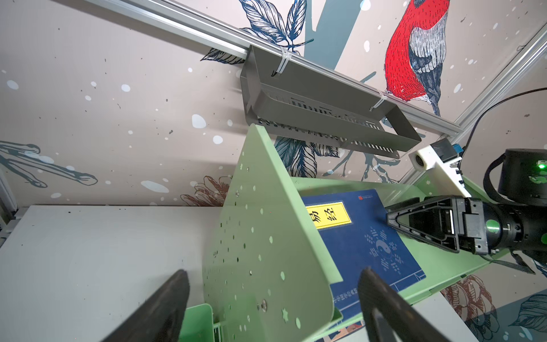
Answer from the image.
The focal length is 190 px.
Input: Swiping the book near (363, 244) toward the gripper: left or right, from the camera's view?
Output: left
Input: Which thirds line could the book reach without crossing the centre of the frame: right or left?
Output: right
